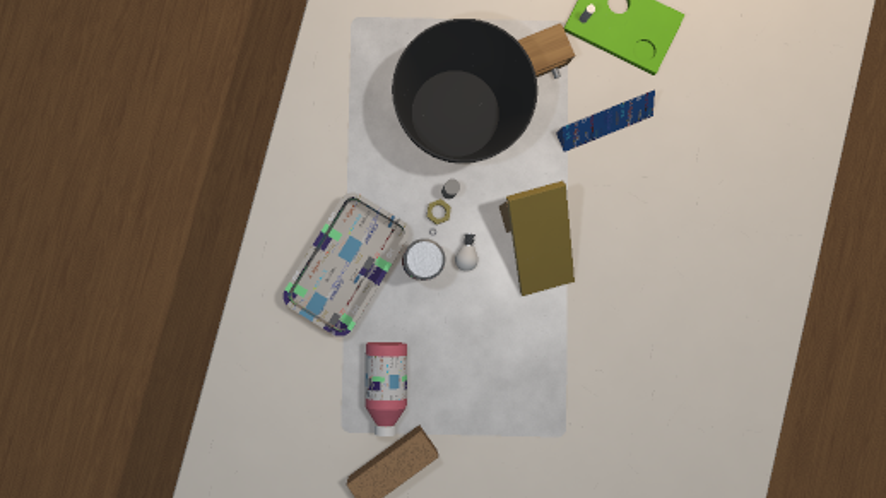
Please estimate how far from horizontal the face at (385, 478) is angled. Approx. 0 degrees.
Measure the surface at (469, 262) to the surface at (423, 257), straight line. Approx. 123 mm.
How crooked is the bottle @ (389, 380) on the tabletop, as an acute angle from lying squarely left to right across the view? Approx. 90 degrees.
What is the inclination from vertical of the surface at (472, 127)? Approx. 90 degrees.
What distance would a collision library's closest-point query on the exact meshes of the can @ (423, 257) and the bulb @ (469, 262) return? Approx. 22 mm.
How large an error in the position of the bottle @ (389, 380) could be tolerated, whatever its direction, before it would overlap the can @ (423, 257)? Approx. 90 mm.
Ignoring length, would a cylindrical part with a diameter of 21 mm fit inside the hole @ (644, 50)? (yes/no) Yes.
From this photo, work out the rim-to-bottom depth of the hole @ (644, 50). Approx. 8 mm.
